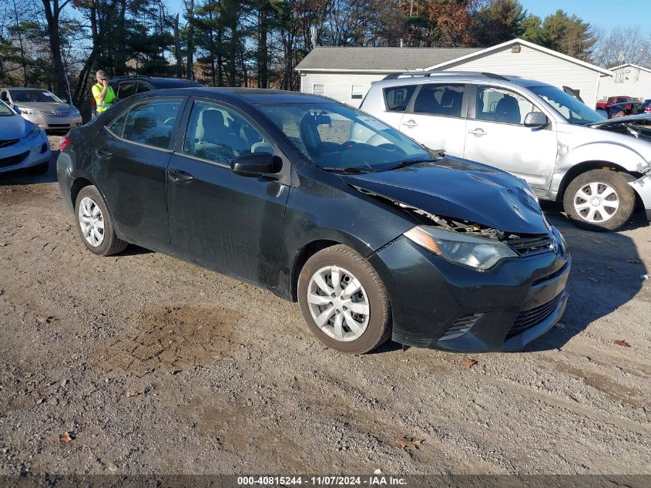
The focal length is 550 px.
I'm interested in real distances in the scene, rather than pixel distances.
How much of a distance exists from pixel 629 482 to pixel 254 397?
6.54 feet

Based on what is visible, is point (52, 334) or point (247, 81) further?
point (247, 81)

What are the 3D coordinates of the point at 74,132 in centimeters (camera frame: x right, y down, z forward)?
(-263, -117, 571)

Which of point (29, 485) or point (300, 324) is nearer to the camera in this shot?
point (29, 485)

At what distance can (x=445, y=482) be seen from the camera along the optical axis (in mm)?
2605

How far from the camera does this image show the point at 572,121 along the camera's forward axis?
729 cm

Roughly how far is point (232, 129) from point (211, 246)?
0.94 meters

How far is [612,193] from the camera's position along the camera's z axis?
6.80 metres

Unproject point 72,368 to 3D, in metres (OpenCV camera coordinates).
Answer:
(-1.62, 0.80, 3.50)

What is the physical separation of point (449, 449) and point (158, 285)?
3022mm

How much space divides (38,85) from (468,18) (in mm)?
36344

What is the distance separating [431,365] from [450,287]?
71 cm

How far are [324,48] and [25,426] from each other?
36396 mm

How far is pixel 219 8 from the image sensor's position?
41344 millimetres

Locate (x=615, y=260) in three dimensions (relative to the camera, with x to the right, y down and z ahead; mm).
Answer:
(3113, 173, 5844)

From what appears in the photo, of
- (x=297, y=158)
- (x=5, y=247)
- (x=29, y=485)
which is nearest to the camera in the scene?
(x=29, y=485)

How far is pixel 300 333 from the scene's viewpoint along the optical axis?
403 centimetres

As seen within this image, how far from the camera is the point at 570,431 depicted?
9.82 feet

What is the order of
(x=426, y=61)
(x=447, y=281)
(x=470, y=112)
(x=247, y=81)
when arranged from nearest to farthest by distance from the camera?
(x=447, y=281) < (x=470, y=112) < (x=426, y=61) < (x=247, y=81)

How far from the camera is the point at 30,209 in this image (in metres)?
7.51

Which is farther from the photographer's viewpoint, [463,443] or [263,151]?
[263,151]

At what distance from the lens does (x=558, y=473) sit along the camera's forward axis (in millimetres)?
2666

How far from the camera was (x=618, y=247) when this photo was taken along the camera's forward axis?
6262 mm
